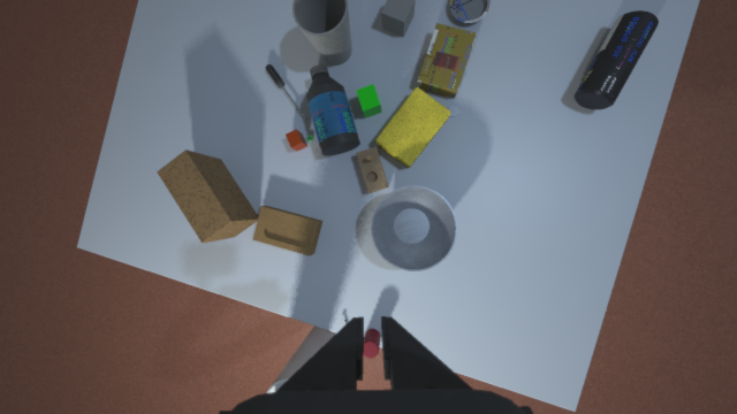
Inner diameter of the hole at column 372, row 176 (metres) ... 0.018
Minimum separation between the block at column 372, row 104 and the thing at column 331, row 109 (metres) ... 0.018
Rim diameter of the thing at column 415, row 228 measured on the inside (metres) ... 0.125
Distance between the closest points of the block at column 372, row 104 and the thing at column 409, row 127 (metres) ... 0.027
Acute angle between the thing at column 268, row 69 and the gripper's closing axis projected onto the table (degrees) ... 55
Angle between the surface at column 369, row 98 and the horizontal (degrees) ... 0
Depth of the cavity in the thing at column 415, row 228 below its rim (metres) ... 0.059
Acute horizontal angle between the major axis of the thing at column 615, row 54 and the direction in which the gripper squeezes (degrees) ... 61
